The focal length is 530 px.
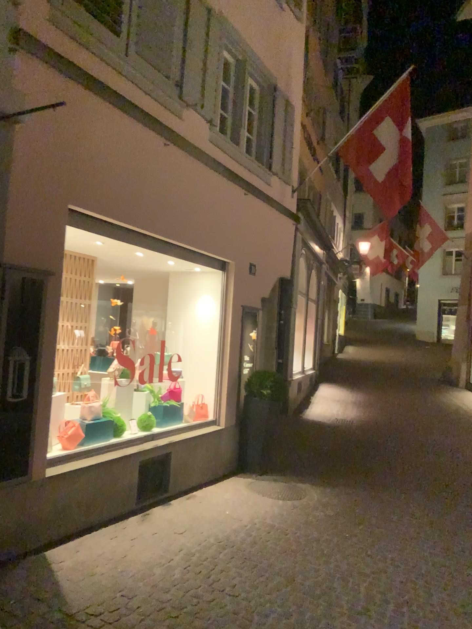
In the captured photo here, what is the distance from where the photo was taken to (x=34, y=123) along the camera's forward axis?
387 cm

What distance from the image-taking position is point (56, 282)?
403 cm

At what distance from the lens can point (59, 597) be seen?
3.29 m

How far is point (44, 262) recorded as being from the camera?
12.9ft

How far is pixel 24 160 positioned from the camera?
377 centimetres

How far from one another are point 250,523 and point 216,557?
80 cm

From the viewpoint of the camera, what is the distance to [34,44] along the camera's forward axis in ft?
12.4

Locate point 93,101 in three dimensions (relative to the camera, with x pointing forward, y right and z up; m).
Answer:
(4.43, -1.19, 1.74)

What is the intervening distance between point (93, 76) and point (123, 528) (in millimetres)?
3850

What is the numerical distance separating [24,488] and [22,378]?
2.65 feet

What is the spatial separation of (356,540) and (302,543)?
1.85 feet

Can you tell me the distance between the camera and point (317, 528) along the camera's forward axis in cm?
499

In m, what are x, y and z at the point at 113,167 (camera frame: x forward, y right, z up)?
(4.62, -1.07, 1.24)

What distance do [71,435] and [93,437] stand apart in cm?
29

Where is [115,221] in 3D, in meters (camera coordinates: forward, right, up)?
(4.63, -1.05, 0.76)

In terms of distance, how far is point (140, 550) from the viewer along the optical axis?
13.6 feet

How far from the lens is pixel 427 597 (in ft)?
13.4
